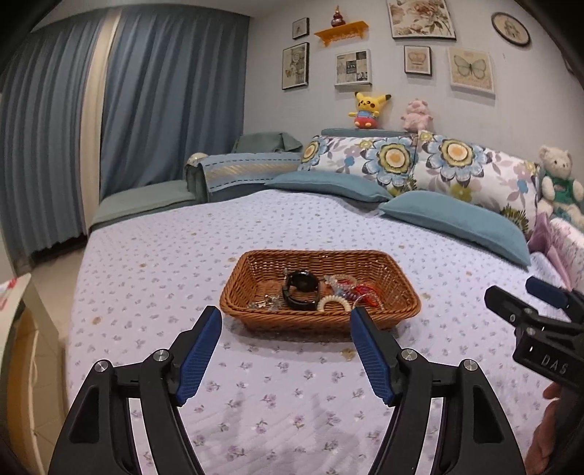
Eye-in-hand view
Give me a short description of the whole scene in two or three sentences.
This is a bedroom with a bed covered in a pale, small-patterned spread, with a brown woven tray of bracelets and other accessories on it. Cushions and soft toys sit along the far side, and small framed pictures hang on the light wall. Tall grey curtains hang on the left, and black gripper parts reach in from the bottom and right.
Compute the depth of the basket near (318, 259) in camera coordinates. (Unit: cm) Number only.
43.6
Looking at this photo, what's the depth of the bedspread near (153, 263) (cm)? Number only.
48.0
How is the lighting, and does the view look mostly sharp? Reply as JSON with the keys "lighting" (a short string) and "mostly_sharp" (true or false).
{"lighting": "bright and even", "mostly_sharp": true}
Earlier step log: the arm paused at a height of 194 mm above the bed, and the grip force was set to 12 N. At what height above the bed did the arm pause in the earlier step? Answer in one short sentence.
The arm paused at 194 mm above the bed.
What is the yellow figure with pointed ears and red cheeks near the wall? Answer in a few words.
A Pikachu toy
